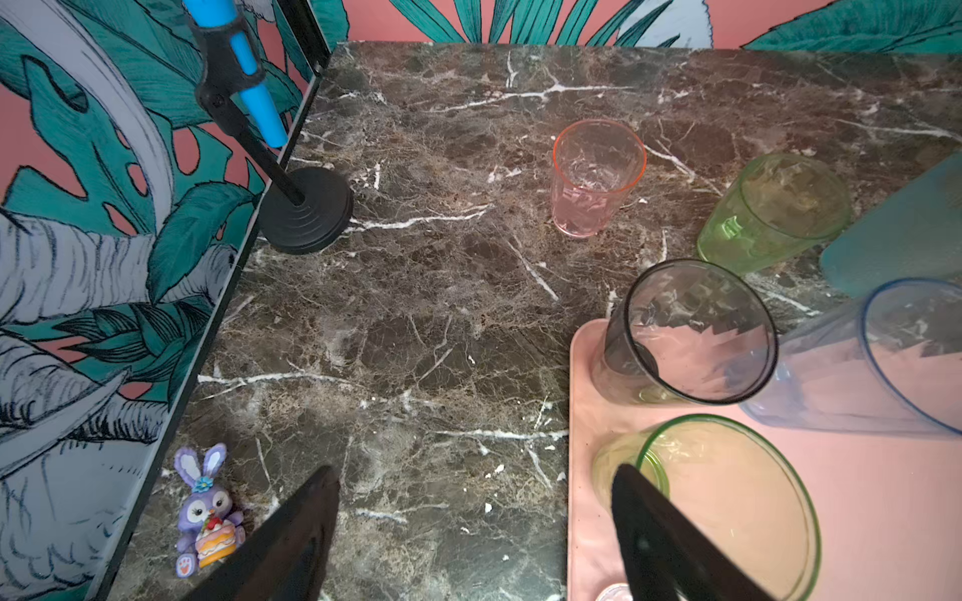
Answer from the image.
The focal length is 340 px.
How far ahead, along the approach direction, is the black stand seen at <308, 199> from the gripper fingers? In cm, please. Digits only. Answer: 35.4
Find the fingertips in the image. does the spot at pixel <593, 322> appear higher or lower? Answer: higher
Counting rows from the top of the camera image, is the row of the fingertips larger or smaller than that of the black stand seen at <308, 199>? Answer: larger
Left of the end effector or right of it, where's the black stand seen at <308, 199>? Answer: left
